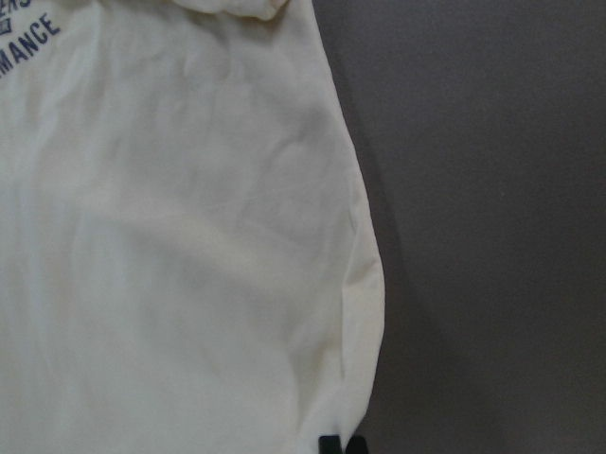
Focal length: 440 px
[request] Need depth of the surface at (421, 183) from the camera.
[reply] Roughly 179mm.
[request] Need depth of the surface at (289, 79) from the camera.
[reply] Roughly 184mm.
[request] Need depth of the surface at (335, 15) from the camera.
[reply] Roughly 184mm.
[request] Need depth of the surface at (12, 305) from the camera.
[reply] Roughly 213mm.
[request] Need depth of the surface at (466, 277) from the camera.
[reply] Roughly 177mm.
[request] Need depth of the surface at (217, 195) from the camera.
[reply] Roughly 193mm.
